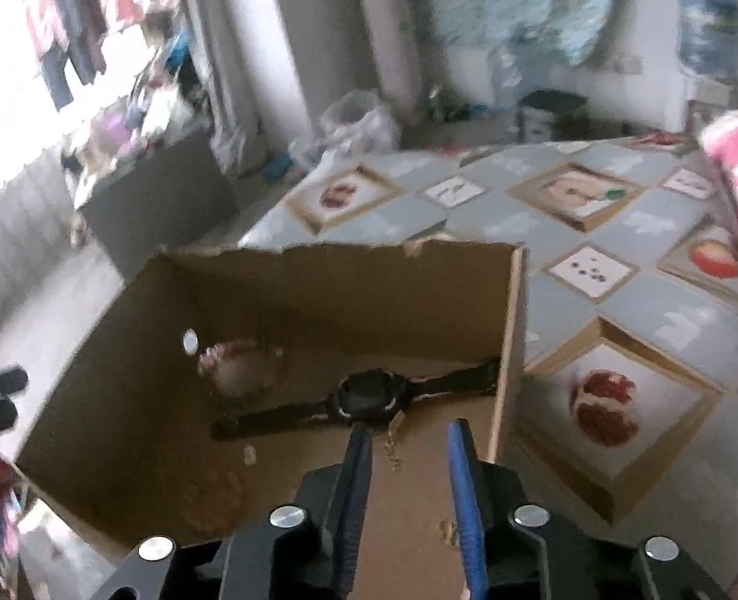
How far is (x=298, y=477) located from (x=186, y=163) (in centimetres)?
143.3

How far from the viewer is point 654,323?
285 mm

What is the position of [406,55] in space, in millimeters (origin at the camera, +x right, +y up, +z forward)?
(140, 1090, 1675)

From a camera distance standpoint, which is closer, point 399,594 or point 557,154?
point 399,594

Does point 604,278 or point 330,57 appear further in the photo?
point 330,57

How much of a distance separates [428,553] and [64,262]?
2467 millimetres

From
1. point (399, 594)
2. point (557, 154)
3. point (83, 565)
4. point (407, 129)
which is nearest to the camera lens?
point (399, 594)

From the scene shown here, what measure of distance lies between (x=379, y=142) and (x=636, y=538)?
1.62 metres

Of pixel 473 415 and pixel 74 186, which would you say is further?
pixel 74 186

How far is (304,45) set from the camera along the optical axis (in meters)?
1.53

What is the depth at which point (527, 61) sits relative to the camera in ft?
4.93

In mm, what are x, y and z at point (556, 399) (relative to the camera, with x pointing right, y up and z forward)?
(131, -69, 274)

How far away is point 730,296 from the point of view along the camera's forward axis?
0.868 ft

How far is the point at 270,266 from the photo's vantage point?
0.30 meters

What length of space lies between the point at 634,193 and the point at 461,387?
325mm

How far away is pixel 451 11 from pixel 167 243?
1557 mm

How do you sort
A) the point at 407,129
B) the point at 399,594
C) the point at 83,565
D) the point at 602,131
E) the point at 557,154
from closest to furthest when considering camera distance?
the point at 399,594
the point at 83,565
the point at 557,154
the point at 602,131
the point at 407,129

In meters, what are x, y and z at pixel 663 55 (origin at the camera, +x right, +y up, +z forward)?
(1.178, 1.061, 1.247)

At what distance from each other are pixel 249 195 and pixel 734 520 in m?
1.83

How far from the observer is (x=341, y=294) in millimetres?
302

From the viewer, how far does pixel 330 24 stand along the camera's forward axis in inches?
62.78

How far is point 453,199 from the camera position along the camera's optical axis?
492 millimetres

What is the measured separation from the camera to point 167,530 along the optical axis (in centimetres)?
26.4
